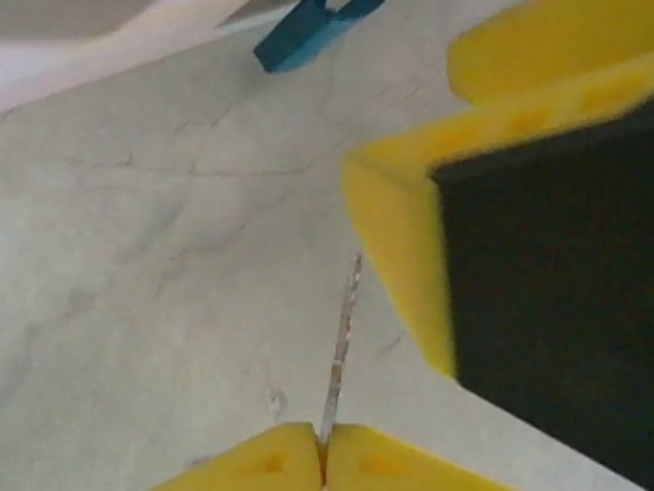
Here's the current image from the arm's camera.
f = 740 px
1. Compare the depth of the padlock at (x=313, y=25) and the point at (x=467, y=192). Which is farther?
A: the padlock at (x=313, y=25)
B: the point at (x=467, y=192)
A: the padlock at (x=313, y=25)
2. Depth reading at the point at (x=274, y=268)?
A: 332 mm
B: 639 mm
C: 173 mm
C: 173 mm
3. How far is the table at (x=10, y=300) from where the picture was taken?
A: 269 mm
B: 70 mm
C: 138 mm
C: 138 mm
